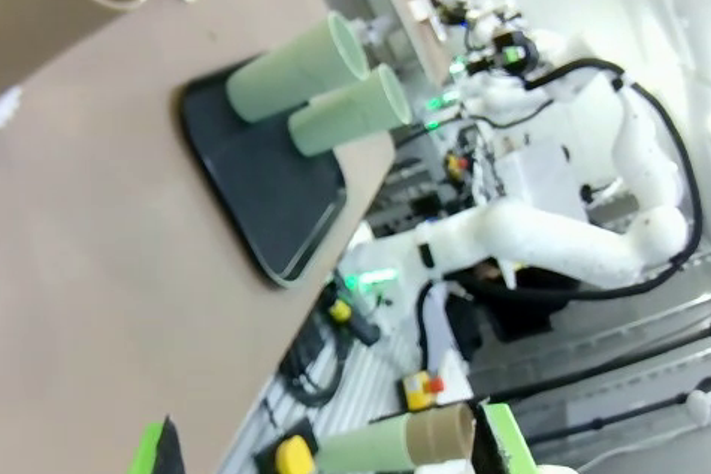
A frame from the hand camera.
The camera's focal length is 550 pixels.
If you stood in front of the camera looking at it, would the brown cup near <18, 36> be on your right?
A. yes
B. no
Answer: A
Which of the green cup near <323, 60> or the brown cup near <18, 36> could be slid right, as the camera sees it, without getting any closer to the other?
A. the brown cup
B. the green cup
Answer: B
